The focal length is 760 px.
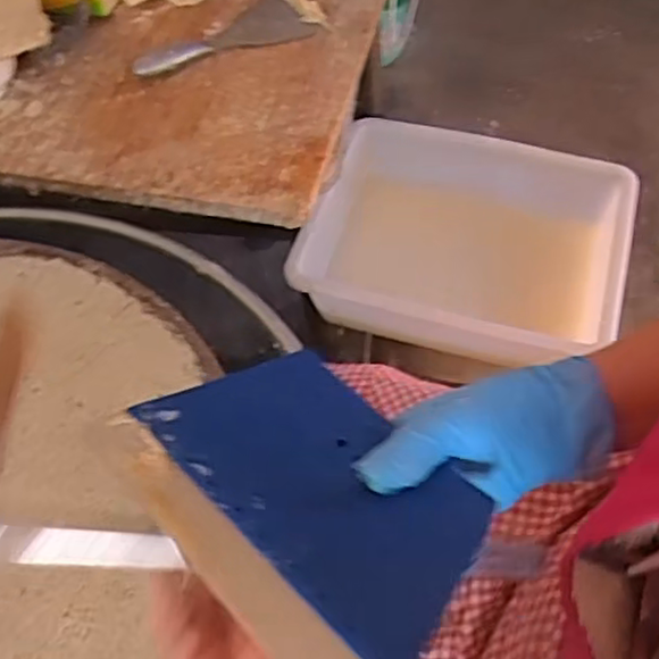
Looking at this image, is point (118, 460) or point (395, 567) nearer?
point (395, 567)

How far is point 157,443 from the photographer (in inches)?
14.95

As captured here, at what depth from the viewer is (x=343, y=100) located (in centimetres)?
79.2

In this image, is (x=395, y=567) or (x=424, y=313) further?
(x=424, y=313)

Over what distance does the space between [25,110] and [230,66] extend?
8.76 inches

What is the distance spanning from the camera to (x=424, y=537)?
0.347 meters

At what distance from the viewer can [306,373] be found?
0.418 m

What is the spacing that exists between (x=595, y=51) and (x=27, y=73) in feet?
4.101

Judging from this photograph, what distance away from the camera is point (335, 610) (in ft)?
1.048

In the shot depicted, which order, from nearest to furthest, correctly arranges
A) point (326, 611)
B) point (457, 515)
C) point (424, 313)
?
point (326, 611) → point (457, 515) → point (424, 313)

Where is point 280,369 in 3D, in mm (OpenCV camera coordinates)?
(-26, 21, 420)

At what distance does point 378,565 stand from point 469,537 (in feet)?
0.146

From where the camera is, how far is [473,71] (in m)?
1.643

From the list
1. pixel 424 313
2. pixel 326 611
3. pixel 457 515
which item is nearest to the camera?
pixel 326 611

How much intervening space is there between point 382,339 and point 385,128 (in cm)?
26.6

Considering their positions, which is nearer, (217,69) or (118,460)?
(118,460)

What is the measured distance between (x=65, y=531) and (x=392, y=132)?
27.31 inches

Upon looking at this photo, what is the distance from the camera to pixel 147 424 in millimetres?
389

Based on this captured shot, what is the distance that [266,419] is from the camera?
39.4 cm

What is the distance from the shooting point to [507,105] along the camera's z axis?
160.2 cm

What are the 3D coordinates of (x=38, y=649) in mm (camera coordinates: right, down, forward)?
(-182, 200, 508)

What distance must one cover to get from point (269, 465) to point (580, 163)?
690 millimetres

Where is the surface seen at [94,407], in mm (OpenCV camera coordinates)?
(-179, 58, 602)
